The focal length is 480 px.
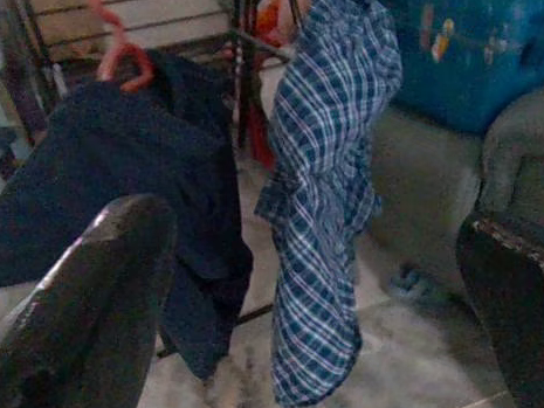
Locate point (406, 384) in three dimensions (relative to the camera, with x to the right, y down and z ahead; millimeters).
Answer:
(245, 328, 856)

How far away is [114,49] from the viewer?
391 millimetres

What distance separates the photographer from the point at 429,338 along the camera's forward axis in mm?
927

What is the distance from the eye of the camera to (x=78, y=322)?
6.3 centimetres

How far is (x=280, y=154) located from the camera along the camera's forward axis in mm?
439

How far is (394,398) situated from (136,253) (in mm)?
866

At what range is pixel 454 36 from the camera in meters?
0.76

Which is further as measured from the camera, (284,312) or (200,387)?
(200,387)

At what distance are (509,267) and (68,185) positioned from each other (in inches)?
13.16

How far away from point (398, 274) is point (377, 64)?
2.279 ft

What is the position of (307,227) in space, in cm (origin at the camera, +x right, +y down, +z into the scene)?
(3.3, 2.1, 43.8)

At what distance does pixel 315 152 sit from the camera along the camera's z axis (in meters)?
0.42

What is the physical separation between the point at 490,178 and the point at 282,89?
1.542 feet

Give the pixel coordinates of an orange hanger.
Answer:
(115, 52)

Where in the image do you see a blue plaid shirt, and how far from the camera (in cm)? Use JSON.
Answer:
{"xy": [323, 182], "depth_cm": 44.0}

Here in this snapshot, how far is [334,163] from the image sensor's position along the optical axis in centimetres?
43.6

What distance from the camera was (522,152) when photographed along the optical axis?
0.69m

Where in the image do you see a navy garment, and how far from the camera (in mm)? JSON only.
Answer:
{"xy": [135, 171], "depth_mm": 370}

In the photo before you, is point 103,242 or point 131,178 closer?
point 103,242

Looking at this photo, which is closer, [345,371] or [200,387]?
[345,371]
